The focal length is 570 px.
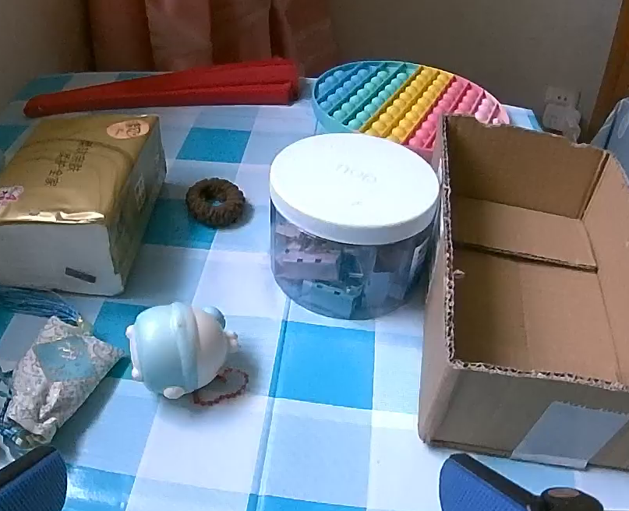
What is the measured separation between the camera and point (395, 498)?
10.01 inches

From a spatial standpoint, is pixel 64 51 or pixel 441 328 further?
pixel 64 51

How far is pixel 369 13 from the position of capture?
1189 millimetres

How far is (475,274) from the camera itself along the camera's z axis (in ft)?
1.230

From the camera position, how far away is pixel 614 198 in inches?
14.62

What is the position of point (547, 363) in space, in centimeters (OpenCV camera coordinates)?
(14.1, 6.1, 32.4)

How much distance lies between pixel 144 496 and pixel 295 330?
130 millimetres

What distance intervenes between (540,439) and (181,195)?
303 millimetres

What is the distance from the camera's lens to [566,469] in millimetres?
270

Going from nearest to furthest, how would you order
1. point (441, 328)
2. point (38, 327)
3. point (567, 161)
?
point (441, 328), point (38, 327), point (567, 161)

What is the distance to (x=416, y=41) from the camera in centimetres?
121.9

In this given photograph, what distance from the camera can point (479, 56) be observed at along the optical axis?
1227 mm

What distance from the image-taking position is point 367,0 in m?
1.169

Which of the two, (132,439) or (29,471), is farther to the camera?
(132,439)

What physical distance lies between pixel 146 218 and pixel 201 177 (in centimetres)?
8.0

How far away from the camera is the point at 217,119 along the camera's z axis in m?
0.528

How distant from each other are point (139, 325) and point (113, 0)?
1.919ft

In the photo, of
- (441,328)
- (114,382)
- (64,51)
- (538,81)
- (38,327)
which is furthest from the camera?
(538,81)

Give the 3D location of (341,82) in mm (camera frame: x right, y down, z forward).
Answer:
(30, -177, 578)

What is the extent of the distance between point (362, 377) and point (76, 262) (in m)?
0.179

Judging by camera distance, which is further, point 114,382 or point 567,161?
point 567,161

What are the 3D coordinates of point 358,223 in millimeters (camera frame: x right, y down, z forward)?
(23, -16, 301)

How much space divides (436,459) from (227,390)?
11.4cm
